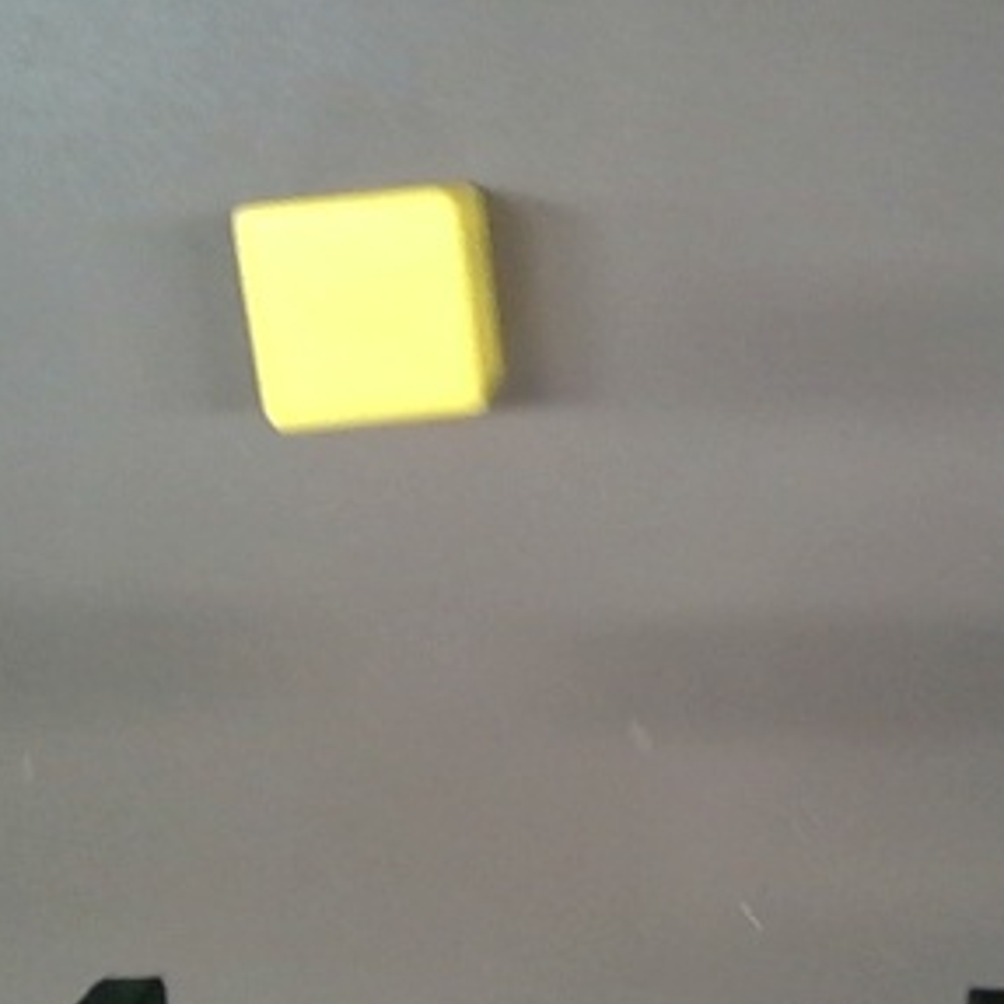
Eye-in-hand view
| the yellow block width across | 52 millimetres |
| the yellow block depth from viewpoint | 291 millimetres |
